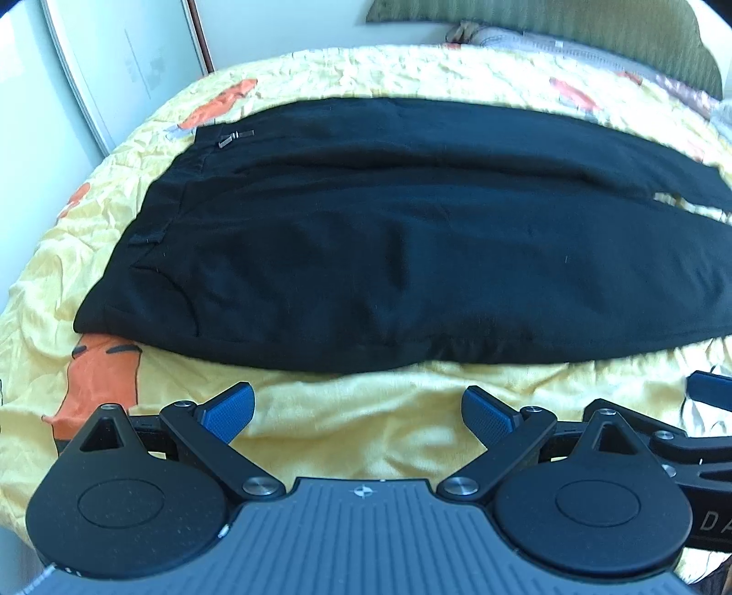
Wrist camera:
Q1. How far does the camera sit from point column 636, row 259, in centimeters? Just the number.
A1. 19.4

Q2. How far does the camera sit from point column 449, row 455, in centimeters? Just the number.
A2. 13.9

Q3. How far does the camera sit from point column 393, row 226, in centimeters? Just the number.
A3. 22.1

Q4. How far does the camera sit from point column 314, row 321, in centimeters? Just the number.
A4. 18.2

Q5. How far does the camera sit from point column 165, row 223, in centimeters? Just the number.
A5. 24.9

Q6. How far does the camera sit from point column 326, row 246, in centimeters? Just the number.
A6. 21.4

